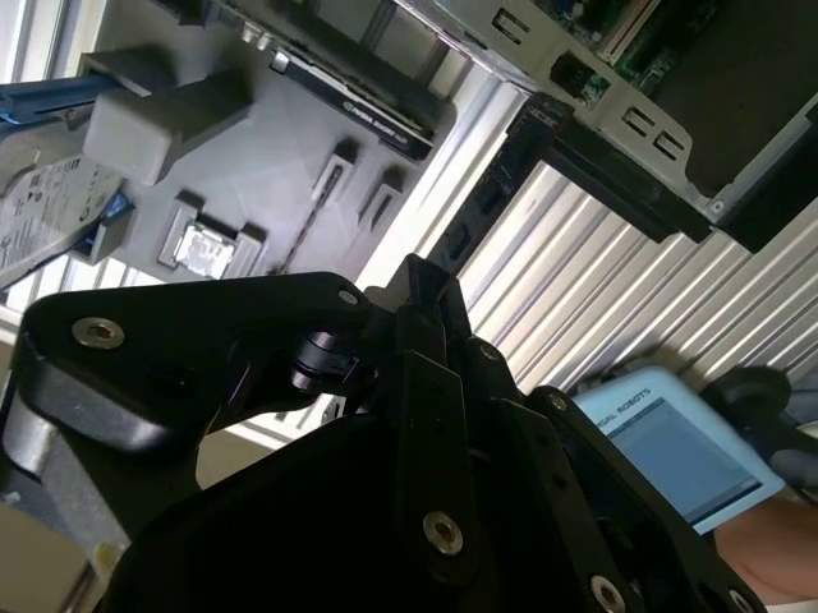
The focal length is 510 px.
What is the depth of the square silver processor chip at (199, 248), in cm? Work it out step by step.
Real size ≈ 3.6 cm
Opposite edges: (181, 239), (228, 264)
Apparent size = sqrt((228 - 181)^2 + (264 - 239)^2) = 53 px
Depth = focal length * real size / apparent size = 510 * 3.6 / 53 = 34.6 cm
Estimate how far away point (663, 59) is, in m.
0.299
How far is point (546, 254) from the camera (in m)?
0.380
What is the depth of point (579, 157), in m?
0.197
